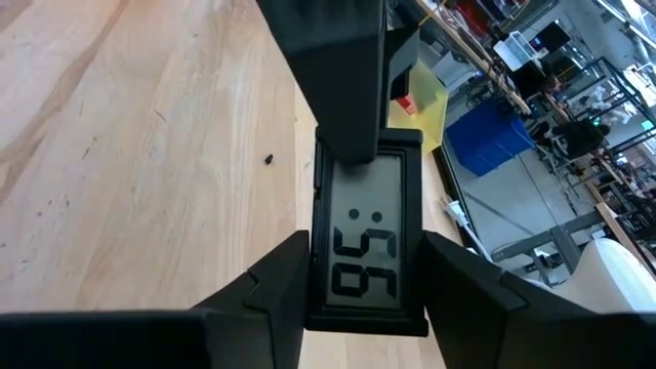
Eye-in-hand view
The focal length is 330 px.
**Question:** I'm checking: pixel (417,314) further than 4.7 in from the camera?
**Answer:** No.

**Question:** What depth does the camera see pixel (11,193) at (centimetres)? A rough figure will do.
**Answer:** Roughly 18 cm from the viewpoint.

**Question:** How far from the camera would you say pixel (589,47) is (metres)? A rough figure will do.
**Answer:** Approximately 4.65 m.

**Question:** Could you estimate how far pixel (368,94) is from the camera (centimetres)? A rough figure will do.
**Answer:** It's about 9 cm away.

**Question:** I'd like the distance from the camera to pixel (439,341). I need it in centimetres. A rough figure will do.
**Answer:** The depth is 9 cm.

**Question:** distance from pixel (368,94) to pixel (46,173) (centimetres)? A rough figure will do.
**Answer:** Straight line: 20 cm.

